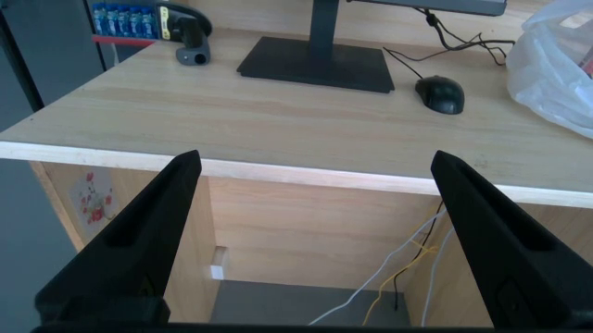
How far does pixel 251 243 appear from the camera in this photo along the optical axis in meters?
1.071

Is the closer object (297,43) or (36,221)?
(297,43)

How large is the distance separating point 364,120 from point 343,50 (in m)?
0.239

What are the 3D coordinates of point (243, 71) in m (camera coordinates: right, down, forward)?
(-0.078, -0.147, 0.430)

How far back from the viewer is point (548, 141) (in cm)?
35.9

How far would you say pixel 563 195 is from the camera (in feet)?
0.908

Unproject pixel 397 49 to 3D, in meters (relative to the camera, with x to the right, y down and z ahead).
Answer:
(0.207, -0.263, 0.631)

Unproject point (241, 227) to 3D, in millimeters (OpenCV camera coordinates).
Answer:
(-190, 175, 1014)

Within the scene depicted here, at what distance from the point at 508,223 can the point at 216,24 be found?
2.235 ft

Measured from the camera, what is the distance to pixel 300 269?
1.159 metres

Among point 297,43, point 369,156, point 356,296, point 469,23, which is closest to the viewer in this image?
point 369,156

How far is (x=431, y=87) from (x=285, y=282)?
100.9 cm

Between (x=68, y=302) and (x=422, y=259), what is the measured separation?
3.699 ft

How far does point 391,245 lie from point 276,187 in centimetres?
46.5

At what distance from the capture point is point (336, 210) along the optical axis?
0.960 meters

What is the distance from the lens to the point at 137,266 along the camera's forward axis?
0.252ft

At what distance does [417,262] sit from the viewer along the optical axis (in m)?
1.071

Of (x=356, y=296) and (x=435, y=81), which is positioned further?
(x=356, y=296)

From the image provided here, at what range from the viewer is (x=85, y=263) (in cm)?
7.3

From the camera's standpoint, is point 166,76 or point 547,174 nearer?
point 547,174

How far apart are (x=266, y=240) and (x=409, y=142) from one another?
815 millimetres

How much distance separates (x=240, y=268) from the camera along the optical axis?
116.8cm

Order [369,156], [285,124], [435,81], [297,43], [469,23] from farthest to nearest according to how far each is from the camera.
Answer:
[469,23] → [297,43] → [435,81] → [285,124] → [369,156]
